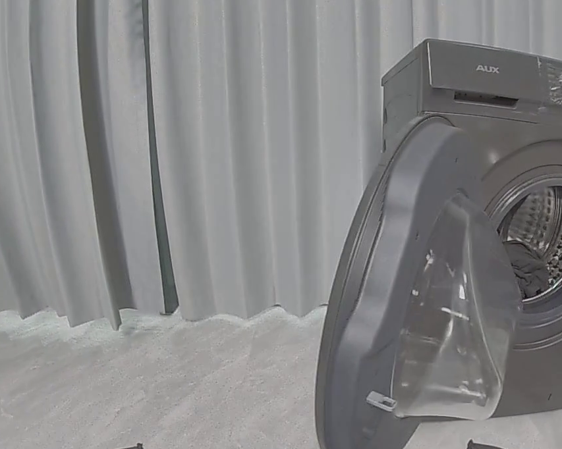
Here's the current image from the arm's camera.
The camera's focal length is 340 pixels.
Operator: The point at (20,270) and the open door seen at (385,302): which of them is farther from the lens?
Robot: the point at (20,270)
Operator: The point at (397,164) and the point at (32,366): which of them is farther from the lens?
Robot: the point at (32,366)
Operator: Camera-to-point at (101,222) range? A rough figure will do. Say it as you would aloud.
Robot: forty-three inches
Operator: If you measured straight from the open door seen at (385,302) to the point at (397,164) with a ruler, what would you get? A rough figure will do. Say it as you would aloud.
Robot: four inches
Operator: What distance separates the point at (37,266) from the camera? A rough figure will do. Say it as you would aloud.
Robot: forty-four inches
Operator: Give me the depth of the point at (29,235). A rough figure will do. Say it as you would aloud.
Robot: forty-three inches
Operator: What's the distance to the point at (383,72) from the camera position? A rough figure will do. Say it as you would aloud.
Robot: forty inches
